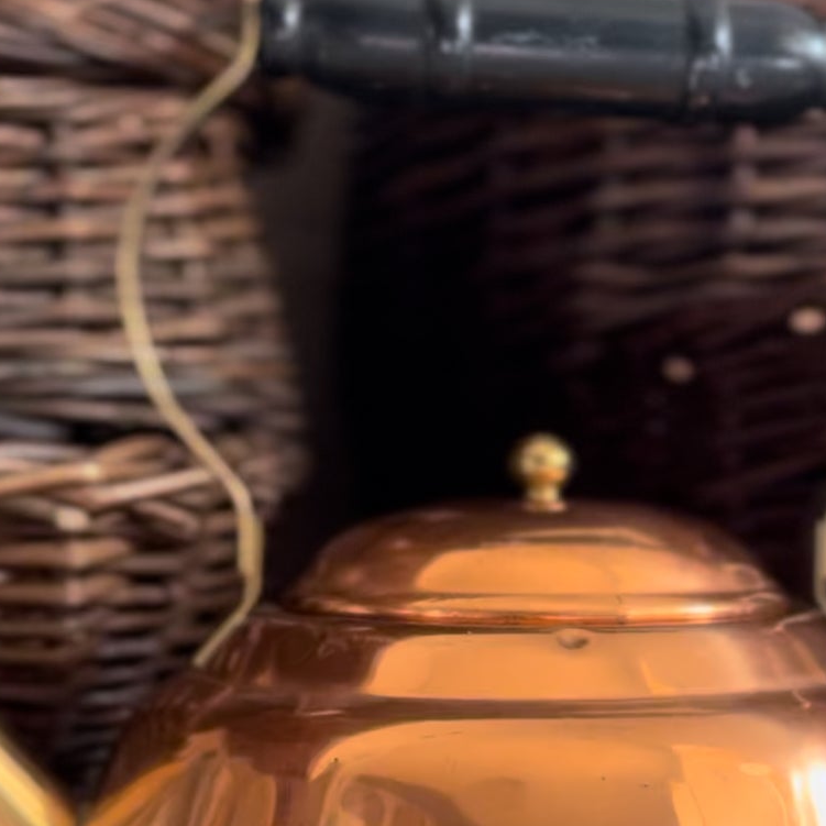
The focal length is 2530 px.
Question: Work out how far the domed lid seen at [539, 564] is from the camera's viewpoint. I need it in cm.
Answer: 46.6 centimeters

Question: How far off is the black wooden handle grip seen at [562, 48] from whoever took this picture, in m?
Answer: 0.486 meters

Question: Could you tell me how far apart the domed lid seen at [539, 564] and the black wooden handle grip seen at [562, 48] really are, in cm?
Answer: 10.2 centimeters

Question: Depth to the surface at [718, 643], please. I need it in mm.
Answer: 460 millimeters

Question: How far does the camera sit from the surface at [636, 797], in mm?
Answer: 430 millimeters

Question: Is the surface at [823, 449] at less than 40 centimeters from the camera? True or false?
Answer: false

